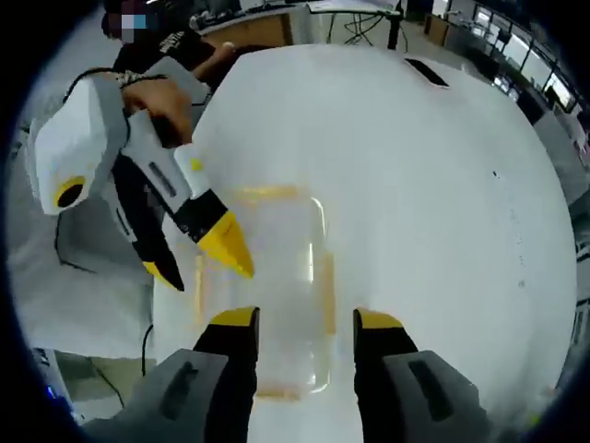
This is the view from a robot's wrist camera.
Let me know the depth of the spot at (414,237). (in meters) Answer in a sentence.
Relative to the camera, the spot at (414,237) sits at a depth of 0.212 m.
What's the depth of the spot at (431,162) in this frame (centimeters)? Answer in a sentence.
In camera coordinates, the spot at (431,162) has a depth of 24.3 cm.
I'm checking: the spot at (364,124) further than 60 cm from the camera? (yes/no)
no
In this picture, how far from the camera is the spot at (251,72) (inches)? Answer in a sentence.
The distance from the camera to the spot at (251,72) is 14.7 in.
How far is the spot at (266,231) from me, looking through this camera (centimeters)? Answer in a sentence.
The spot at (266,231) appears at a camera distance of 23.3 cm.
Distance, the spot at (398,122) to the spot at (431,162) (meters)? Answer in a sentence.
The vector from the spot at (398,122) to the spot at (431,162) has a length of 0.093 m.
